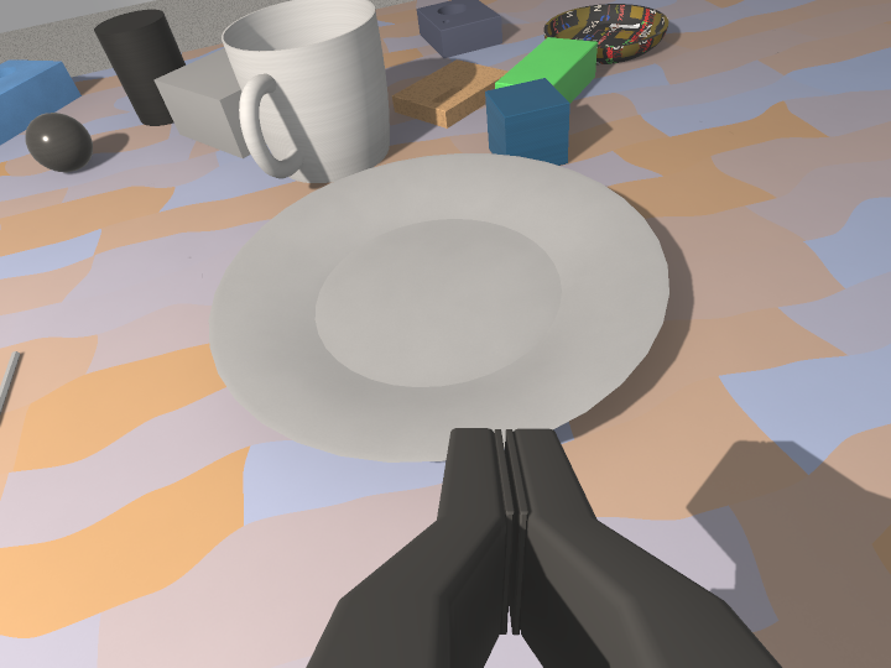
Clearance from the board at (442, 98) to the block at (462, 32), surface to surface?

3.9 cm.

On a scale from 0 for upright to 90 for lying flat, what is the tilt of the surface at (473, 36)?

0 degrees.

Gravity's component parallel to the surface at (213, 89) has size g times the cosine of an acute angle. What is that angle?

90 degrees.

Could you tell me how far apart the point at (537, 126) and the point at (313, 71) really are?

12.6 cm.

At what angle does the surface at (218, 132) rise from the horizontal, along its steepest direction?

90 degrees.

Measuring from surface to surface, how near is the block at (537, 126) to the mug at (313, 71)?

6.2 cm.

